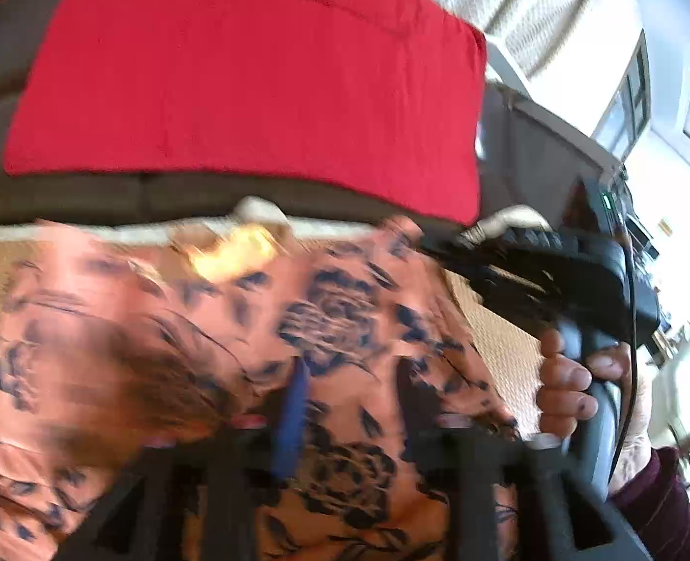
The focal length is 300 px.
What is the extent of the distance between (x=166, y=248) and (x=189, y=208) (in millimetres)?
188

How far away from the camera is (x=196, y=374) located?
129 mm

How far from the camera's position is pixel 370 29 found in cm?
41.1

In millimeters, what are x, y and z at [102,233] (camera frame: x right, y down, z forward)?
(-336, -67, 319)

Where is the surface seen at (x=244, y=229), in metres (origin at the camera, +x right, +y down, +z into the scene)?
(-0.111, -0.056, 0.319)

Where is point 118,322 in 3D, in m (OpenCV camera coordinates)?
(-0.109, 0.019, 0.116)

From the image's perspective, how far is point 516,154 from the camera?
841 millimetres

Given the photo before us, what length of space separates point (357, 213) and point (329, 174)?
9.5 centimetres

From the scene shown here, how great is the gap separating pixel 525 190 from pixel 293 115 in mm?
788

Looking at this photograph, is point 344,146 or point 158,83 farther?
point 344,146

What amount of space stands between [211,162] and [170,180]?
6.8 cm

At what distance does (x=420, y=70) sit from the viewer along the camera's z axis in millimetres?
493

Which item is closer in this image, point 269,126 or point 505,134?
point 269,126

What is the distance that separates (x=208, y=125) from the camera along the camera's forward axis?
0.367 metres

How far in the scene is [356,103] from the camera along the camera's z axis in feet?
1.521

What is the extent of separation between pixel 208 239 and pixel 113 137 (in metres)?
0.233

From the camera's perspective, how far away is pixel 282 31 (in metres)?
0.352

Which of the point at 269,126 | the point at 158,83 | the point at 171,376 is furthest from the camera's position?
the point at 269,126

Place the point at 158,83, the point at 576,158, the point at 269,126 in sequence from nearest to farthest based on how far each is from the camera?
the point at 158,83 → the point at 269,126 → the point at 576,158

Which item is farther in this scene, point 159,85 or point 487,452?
point 159,85

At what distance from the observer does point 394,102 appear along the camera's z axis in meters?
0.494

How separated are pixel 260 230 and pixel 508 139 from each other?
943mm

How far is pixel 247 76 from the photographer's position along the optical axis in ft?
1.186
